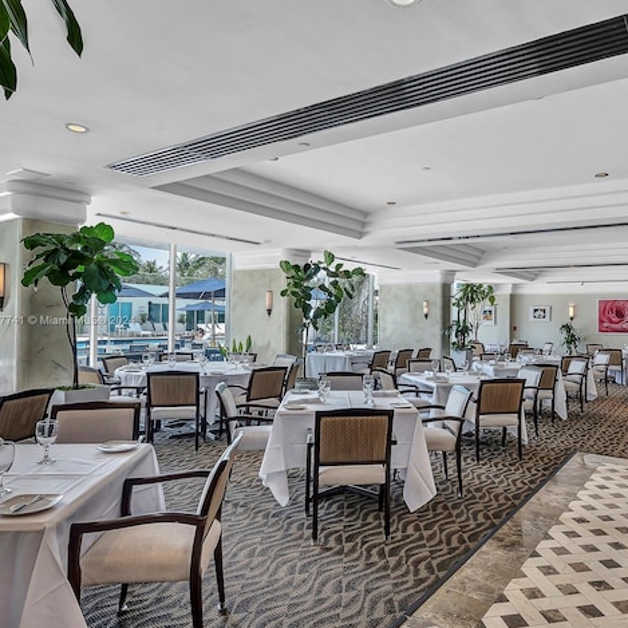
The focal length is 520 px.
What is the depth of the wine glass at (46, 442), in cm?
248.2
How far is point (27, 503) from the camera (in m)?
1.956
